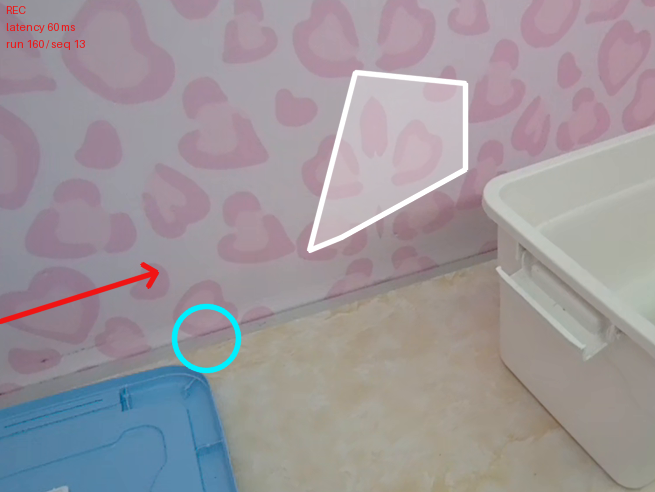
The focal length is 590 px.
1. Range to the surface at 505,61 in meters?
Around 0.608 metres.
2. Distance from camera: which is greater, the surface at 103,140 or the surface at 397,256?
Probably the surface at 397,256.
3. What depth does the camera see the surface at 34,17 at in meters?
Maybe 0.496 metres.
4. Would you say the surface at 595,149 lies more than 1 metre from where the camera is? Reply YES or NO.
NO
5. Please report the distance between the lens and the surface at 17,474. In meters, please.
Approximately 0.514 metres.
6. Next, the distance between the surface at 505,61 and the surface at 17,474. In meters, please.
Around 0.548 metres.
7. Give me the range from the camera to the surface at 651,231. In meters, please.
0.589 metres, roughly.
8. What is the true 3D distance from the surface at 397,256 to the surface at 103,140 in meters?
I get 0.296 metres.
